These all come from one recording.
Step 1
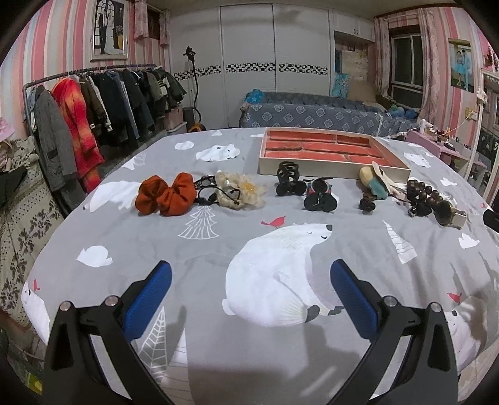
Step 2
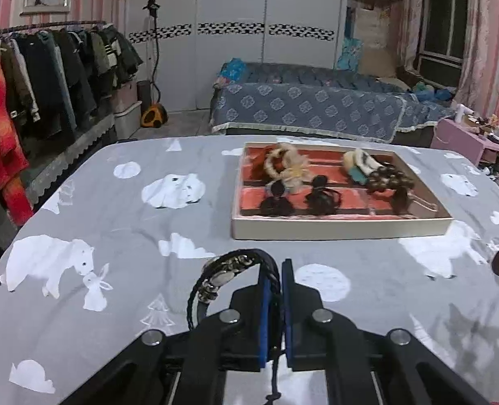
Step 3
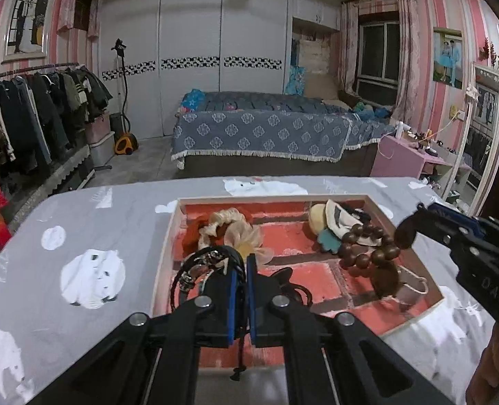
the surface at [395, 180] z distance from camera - 48 cm
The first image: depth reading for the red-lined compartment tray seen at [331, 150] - 45 cm
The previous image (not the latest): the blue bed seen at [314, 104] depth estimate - 146 cm
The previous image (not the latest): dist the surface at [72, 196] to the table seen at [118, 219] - 14 cm
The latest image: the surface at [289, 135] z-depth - 139 cm
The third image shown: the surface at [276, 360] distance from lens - 15 cm
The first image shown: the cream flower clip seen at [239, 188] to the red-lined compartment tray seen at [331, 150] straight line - 31 cm
